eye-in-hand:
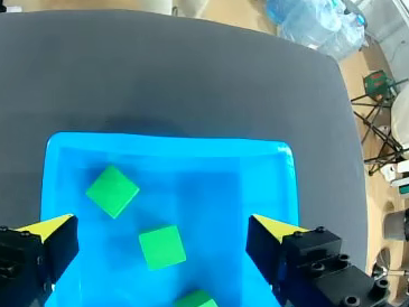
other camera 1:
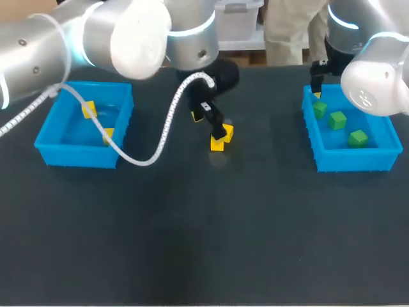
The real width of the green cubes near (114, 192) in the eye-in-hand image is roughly 30 mm.
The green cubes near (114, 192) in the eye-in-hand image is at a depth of 169 mm.
